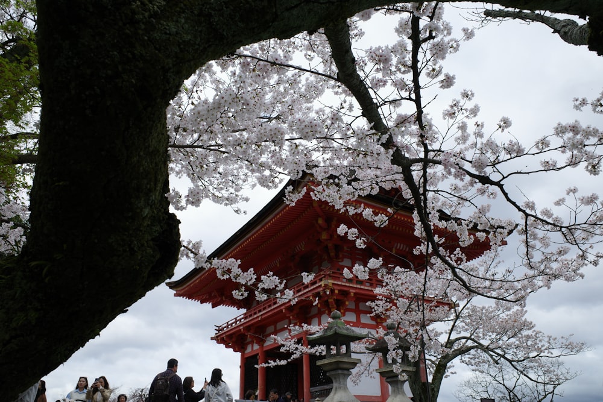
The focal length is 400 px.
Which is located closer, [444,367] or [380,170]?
[380,170]

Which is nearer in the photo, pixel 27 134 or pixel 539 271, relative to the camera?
pixel 27 134

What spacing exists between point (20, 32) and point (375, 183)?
18.5 ft

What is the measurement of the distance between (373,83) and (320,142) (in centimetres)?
104

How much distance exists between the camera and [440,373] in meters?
9.16

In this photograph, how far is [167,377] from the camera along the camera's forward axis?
19.5 ft

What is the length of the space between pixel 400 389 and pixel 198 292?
44.2 ft

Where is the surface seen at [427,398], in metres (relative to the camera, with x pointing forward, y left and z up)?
(8.72, -2.71, -4.26)

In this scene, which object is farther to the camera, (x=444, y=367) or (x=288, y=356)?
(x=288, y=356)

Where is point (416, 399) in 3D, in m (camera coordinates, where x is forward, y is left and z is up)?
(8.40, -2.40, -4.13)

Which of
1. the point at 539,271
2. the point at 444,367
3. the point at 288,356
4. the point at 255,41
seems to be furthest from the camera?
the point at 288,356

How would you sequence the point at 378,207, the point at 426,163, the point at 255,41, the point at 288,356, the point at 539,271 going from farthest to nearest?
the point at 288,356, the point at 378,207, the point at 539,271, the point at 426,163, the point at 255,41

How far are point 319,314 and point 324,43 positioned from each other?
812cm

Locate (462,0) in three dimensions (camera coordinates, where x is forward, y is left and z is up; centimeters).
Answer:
(253, -100, 125)

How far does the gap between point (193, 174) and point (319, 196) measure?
1.75 meters

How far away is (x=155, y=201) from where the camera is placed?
189 cm

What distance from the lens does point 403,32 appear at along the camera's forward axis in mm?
4465

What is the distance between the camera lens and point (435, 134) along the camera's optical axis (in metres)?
4.79

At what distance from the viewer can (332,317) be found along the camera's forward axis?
620 centimetres

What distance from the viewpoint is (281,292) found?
13.4 metres

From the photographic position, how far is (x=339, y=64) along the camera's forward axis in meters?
3.52

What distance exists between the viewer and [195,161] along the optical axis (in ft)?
17.5

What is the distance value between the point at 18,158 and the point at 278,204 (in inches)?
275
